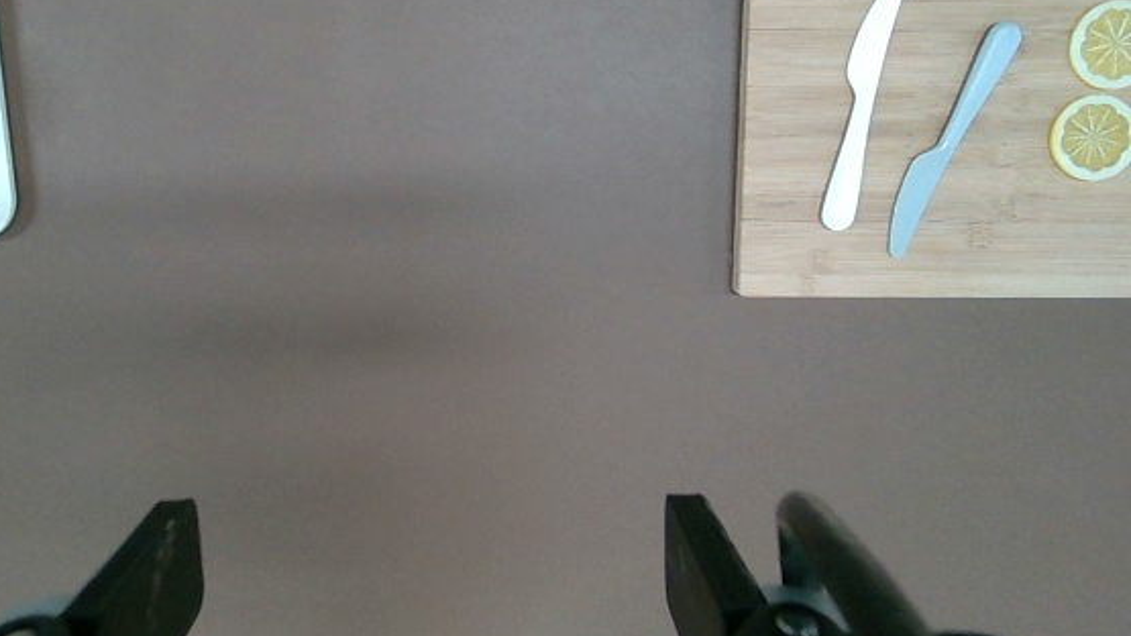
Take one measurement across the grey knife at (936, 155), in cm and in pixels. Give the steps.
Actual span ≈ 16.7 cm
Edges: (888, 243), (1010, 22)
Span in the image = √((1010 − 888)² + (243 − 22)²) = 252 px
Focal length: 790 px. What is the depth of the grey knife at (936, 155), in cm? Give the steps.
Distance from the camera = focal length × actual span / span in the image = 790 × 16.7 / 252 = 52.4 cm
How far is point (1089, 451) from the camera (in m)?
0.581
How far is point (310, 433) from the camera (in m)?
0.595
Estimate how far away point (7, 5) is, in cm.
56.1
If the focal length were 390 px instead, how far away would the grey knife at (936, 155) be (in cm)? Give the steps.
Distance from the camera = focal length × actual span / span in the image = 390 × 16.7 / 252 = 25.8 cm
